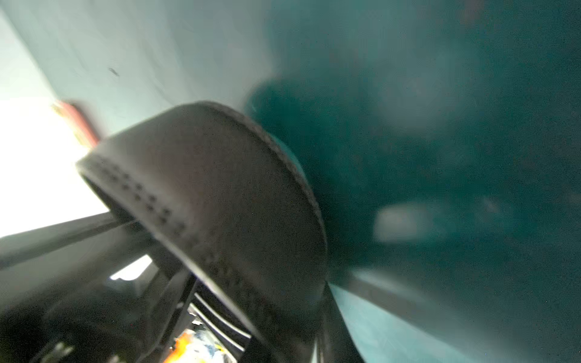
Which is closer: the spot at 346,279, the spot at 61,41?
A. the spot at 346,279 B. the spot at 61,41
A. the spot at 346,279
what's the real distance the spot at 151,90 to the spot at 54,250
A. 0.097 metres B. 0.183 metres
A. 0.097 metres
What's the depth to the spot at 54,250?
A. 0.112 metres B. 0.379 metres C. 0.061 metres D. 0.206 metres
C. 0.061 metres
